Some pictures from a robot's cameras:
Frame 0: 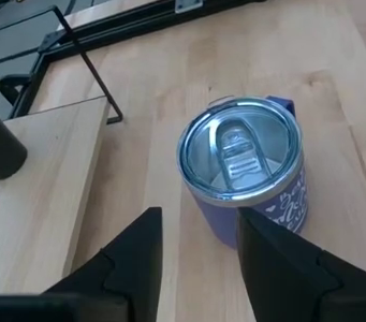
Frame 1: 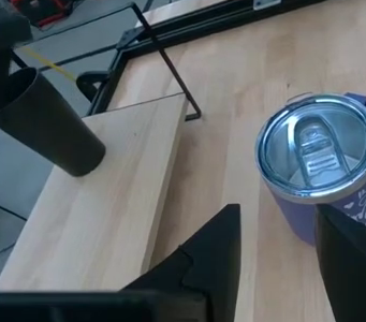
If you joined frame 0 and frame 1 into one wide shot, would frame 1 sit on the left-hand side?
yes
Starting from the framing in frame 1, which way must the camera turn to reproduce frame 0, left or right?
right
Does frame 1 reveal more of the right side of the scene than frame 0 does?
no
